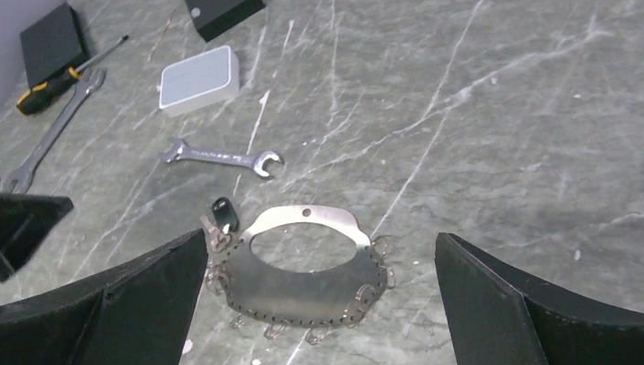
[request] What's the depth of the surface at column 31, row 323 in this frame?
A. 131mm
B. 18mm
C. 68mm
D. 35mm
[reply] C
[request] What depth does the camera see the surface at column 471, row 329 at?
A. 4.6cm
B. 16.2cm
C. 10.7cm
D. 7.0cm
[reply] C
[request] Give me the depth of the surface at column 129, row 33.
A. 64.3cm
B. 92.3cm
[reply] A
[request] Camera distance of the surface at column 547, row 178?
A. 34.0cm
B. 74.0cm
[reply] A
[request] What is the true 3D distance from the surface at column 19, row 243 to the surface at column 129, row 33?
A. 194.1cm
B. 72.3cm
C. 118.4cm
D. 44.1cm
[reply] D
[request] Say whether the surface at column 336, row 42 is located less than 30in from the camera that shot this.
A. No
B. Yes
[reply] B
